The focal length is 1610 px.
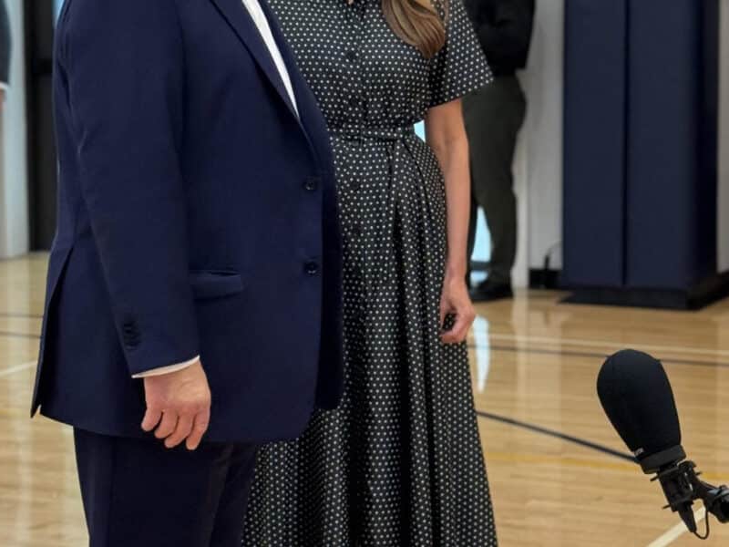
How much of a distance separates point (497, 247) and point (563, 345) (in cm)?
131

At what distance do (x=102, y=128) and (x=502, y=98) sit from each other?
18.7ft

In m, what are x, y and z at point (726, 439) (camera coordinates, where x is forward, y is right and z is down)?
(4.73, 1.06, 0.49)

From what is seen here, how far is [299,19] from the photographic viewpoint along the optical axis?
2.76 metres

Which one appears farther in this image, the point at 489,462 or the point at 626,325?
the point at 626,325

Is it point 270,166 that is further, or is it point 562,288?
point 562,288

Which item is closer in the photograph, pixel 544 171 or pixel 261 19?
pixel 261 19

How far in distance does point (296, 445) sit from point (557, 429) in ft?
6.95

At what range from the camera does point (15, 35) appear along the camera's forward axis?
9.24 metres

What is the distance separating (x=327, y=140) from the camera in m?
2.03

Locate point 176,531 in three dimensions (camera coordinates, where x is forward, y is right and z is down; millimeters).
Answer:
(1968, -231, 316)

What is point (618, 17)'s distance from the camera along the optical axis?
277 inches

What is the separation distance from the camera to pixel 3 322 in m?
6.95

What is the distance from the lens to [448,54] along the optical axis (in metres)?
2.90

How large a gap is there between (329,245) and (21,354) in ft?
14.2

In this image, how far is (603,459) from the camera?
4.51 m

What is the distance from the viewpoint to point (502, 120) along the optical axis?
743cm

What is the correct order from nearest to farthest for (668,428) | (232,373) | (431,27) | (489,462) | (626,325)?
(668,428)
(232,373)
(431,27)
(489,462)
(626,325)

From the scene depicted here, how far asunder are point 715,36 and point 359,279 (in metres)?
4.78

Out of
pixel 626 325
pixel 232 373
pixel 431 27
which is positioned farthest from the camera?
pixel 626 325

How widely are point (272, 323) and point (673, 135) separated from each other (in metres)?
5.33

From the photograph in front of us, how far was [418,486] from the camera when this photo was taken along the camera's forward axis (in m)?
2.88

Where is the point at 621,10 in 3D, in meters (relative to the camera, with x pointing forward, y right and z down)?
(7.02, 1.12, -1.14)
